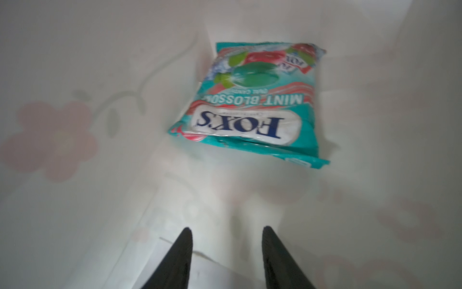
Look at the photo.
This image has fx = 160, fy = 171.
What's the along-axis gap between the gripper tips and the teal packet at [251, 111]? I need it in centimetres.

Around 9.2 cm.

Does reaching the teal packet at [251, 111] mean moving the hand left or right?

Right.

